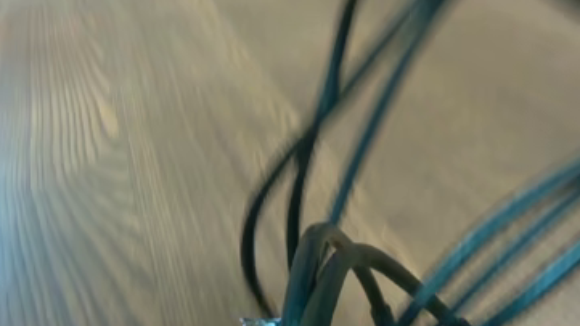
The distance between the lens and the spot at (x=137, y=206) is 41.2 cm.
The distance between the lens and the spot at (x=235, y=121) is 50.0 cm.
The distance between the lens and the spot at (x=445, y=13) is 66.4 cm.
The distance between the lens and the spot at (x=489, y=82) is 52.0 cm.
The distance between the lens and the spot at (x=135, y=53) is 63.7 cm.
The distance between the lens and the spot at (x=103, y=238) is 38.7 cm.
